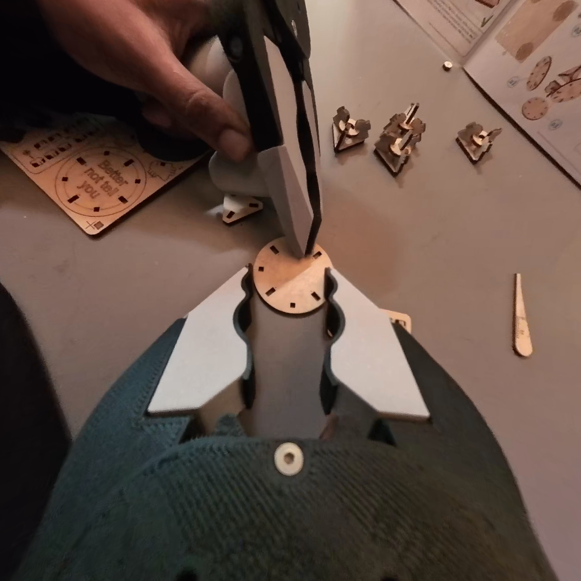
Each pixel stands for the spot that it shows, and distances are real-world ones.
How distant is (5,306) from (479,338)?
0.927ft

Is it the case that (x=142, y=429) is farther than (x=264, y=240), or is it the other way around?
(x=264, y=240)

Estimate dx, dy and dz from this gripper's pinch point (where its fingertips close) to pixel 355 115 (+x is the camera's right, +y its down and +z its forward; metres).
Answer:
(0.056, -0.135, 0.056)

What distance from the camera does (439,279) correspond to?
0.569 ft

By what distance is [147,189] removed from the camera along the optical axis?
16.1 centimetres

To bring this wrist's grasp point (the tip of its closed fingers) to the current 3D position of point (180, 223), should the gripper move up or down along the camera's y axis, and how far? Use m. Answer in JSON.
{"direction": "up", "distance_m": 0.030}

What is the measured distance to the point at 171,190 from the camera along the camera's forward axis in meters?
0.166

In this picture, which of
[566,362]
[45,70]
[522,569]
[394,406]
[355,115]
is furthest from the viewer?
[355,115]

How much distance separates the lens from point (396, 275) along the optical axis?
170 millimetres

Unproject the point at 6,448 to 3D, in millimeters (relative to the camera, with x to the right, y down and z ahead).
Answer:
(-129, 72, 111)

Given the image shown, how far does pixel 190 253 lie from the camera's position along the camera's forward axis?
6.11 inches

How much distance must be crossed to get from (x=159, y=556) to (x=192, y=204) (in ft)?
0.551

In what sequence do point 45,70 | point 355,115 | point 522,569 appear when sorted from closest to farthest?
point 522,569 < point 45,70 < point 355,115

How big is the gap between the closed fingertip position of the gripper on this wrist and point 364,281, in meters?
0.052

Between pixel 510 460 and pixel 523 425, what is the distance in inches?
0.92

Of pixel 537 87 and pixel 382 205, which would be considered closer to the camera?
pixel 382 205

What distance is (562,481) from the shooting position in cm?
14.4

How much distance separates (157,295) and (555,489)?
0.852 ft

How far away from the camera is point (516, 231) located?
19.4 cm

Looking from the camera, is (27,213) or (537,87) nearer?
(27,213)

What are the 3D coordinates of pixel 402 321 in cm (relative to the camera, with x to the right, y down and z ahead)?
(7.3, 2.0, 15.9)

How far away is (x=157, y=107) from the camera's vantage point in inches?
5.50

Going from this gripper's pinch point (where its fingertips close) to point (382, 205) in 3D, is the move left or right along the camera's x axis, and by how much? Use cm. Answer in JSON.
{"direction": "right", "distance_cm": 7.0}

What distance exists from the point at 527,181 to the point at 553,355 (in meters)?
0.148

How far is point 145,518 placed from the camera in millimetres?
42

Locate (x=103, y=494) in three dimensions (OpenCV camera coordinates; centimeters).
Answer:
(-3.7, 4.0, 4.8)

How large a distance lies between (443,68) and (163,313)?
1.113ft
